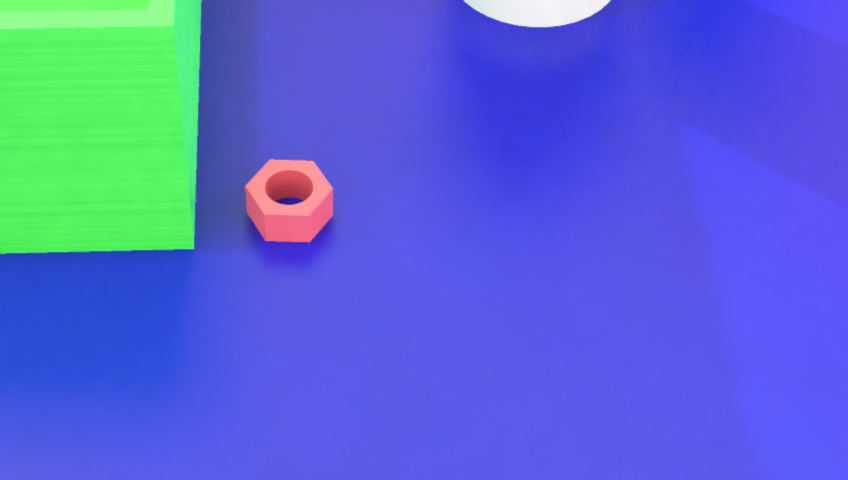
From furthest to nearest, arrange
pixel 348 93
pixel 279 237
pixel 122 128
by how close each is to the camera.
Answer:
pixel 348 93, pixel 279 237, pixel 122 128

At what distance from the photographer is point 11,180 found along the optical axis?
46.3 cm

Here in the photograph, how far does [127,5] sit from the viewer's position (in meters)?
0.54

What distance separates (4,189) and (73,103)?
0.113 ft

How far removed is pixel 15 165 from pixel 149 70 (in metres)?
0.05

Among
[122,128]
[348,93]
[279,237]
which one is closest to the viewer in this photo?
[122,128]

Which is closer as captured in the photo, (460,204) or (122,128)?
(122,128)

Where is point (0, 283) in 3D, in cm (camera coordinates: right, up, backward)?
(-10.5, -1.1, -47.5)

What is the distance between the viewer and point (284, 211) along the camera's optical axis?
1.576 ft

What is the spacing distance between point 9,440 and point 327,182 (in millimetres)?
104

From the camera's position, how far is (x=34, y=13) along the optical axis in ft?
1.41

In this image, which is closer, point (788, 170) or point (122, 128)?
point (122, 128)

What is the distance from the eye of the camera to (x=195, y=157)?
0.50 metres

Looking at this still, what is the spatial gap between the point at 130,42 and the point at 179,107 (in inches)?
0.90

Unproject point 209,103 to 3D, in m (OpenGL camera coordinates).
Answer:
(-0.058, 0.037, -0.520)

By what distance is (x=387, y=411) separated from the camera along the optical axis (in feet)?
1.48

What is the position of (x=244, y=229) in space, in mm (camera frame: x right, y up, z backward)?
(-46, 3, -490)

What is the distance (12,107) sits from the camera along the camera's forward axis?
0.45m

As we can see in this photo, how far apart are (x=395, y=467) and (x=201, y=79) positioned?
0.14m

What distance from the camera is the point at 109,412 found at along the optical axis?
1.476ft

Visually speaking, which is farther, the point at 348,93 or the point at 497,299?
the point at 348,93

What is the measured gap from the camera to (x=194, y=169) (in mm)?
496

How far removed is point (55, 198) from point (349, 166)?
8.0 cm
